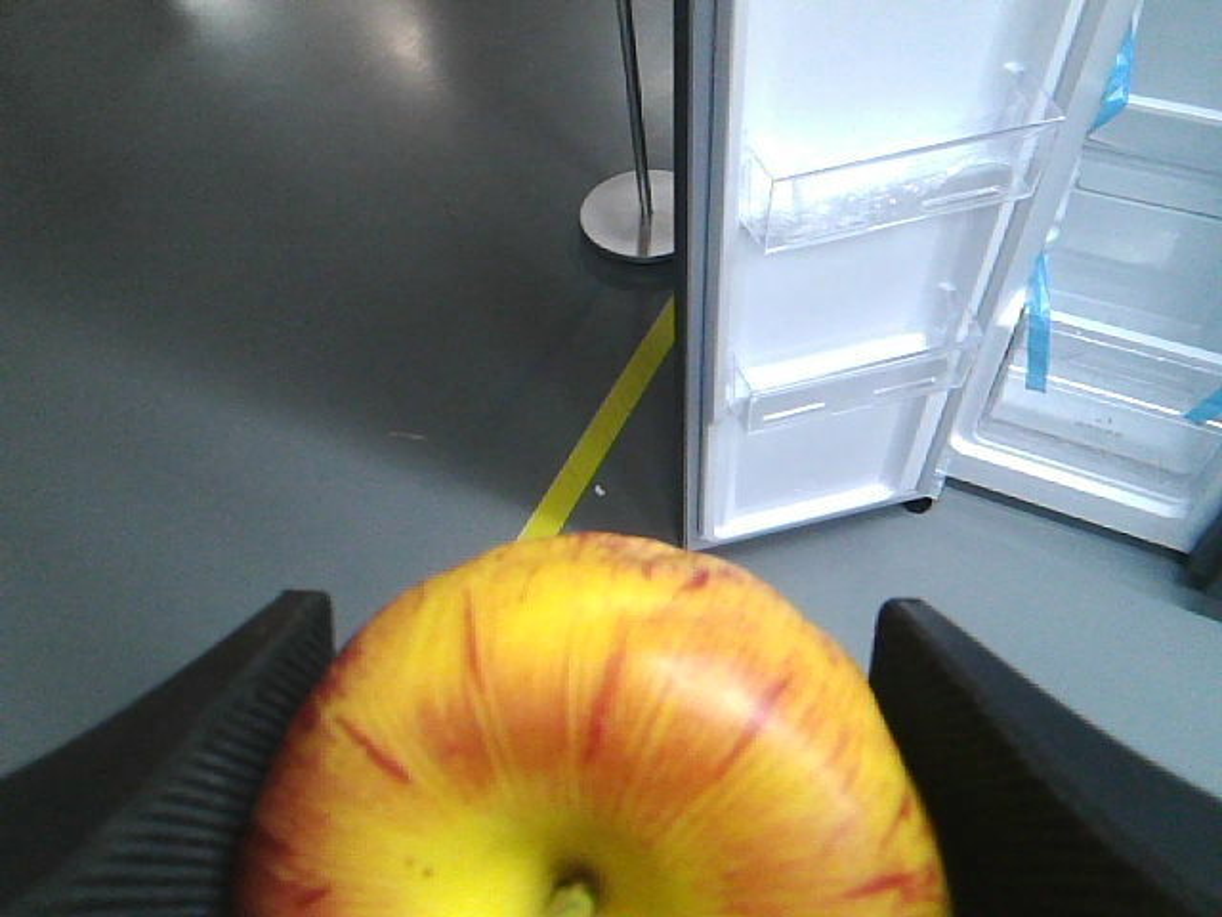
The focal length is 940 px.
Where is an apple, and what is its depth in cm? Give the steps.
Position in the image: (587, 725)
Endpoints: (291, 725), (883, 725)
Size in pixels = 883 - 291 = 592 px
Actual size ≈ 5.9 cm
Depth = focal length · actual size / size in pixels = 940 · 5.9 / 592 = 9.4 cm
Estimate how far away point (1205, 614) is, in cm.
131.0
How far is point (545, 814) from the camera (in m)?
0.088
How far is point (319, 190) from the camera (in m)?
2.089
